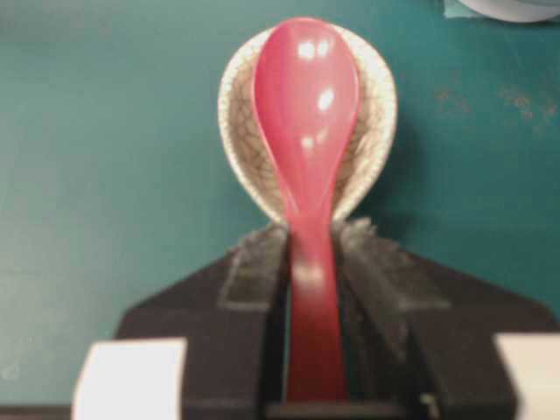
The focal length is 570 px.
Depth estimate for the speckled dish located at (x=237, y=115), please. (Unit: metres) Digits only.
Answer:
0.21
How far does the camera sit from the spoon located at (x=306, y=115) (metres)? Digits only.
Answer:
0.20
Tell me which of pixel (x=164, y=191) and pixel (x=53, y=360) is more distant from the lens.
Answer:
pixel (x=164, y=191)
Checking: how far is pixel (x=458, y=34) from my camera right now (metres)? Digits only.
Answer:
0.27
